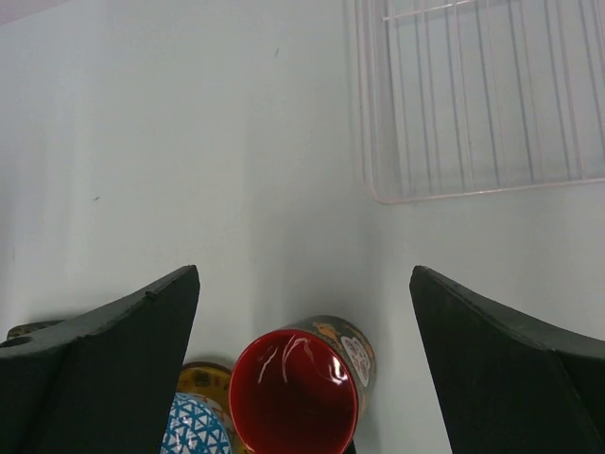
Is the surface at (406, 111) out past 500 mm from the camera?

no

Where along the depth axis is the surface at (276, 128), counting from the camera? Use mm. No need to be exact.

434 mm from the camera.

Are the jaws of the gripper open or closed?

The gripper is open.

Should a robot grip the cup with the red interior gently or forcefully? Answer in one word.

Gently

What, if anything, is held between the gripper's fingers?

The gripper isn't holding anything.

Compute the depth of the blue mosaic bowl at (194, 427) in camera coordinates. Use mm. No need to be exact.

338 mm.

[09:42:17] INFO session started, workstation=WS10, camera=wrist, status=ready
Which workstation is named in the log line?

The log line names workstation WS10.

